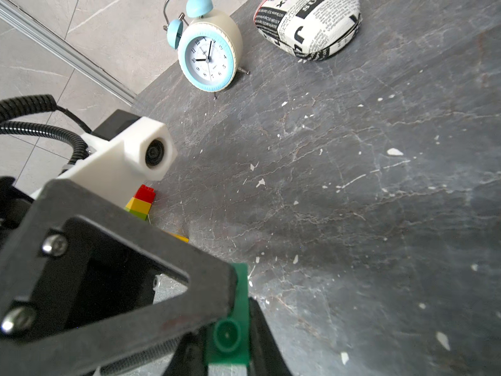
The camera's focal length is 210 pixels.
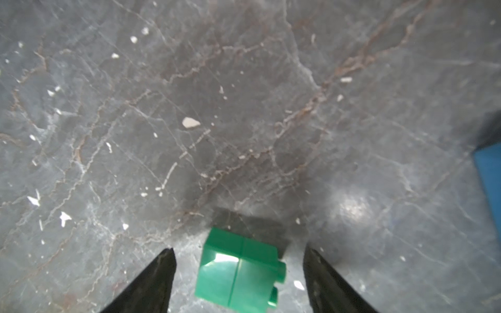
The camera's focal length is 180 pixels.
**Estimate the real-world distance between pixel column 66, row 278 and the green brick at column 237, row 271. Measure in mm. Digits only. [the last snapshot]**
140

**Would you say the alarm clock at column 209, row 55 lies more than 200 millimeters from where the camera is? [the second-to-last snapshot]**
Yes

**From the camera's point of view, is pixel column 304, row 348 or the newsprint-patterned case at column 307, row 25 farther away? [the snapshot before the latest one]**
newsprint-patterned case at column 307, row 25

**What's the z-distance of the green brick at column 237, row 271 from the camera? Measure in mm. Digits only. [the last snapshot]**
89

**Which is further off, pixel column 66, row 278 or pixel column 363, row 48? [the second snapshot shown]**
pixel column 66, row 278

